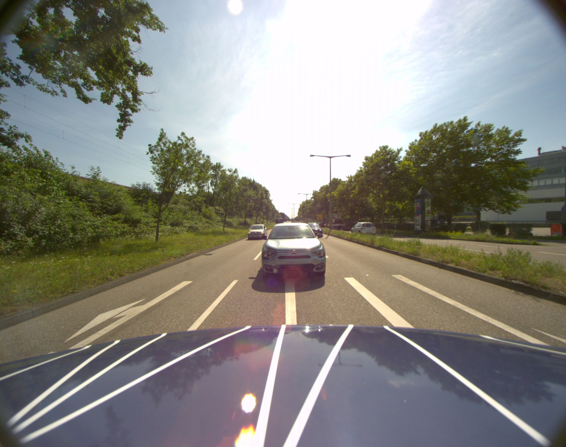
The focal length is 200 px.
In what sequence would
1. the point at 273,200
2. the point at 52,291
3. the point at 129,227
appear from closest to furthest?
the point at 52,291, the point at 129,227, the point at 273,200

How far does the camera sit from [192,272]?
7.05 m

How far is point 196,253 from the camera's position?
34.0 ft

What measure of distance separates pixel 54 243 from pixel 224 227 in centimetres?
1834

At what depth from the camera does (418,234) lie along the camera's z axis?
849 inches

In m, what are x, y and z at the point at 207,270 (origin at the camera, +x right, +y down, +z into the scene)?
(-2.83, 1.65, 7.30)

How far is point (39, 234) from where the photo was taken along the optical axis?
909cm

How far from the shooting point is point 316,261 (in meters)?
5.13

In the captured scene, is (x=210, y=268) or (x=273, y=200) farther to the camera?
(x=273, y=200)

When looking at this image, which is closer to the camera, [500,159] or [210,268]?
[210,268]

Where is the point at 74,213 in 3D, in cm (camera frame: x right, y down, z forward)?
(-1230, -72, 1167)

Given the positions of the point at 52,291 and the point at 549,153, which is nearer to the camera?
the point at 52,291

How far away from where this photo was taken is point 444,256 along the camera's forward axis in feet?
21.8

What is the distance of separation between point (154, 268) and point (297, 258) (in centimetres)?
548

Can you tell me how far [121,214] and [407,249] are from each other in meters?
19.5

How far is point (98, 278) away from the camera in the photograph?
5.59m

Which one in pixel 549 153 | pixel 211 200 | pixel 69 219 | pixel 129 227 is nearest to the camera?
pixel 69 219

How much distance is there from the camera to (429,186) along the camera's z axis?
2691 cm

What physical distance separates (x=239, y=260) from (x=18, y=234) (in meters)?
9.22

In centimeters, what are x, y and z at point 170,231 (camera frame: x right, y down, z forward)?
(-988, 51, 1730)

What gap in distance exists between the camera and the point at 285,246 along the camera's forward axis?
5.46 m

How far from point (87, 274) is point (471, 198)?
3393cm

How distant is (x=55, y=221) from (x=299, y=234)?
40.5ft
